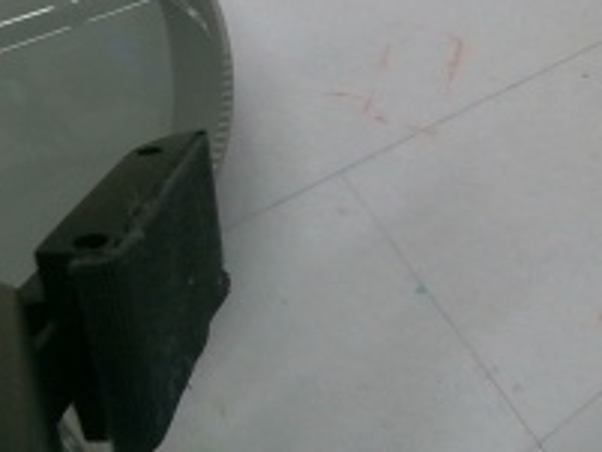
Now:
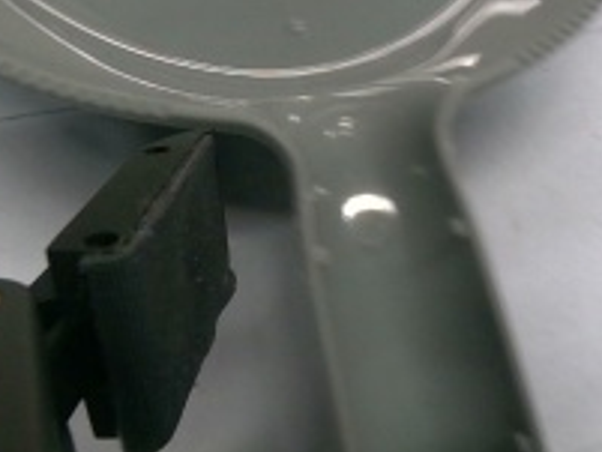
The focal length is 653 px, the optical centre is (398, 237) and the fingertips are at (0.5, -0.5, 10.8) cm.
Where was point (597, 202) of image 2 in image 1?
[297, 361]
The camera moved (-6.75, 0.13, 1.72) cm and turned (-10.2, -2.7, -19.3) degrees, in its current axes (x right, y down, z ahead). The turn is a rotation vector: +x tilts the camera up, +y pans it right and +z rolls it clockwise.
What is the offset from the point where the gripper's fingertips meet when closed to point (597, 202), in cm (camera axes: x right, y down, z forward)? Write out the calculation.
In image 1: (297, 361)
Lens distortion: small
Without the rotation = (297, 361) rotated by (10.2, 2.7, 19.3) degrees = (314, 211)
Disparity in x = 314 - 597 = -283 px
Pixels from centre = 314 - 398 = -84 px
Depth = (focal length · move right - pixels from centre · move ahead) / disparity = (653 · (-6.75) - (-84) · 1.72) / (-283) = (-4407.75 - (-144.48)) / (-283) = -4263.27 / (-283) = 15.1 cm
Right of the camera = (x - centre x) · depth / focal length = (597 - 398) · 15.1 / 653 = 4.6 cm
Down from the camera = (y - centre y) · depth / focal length = (202 - 237) · 15.1 / 653 = -0.8 cm
Offset = (right, down, depth) - fingertips = (4.6, -0.8, 15.1) - (0.5, -0.5, 10.8) = (4.1, -0.3, 4.3) cm
Would the fingertips close on that exact spot? no
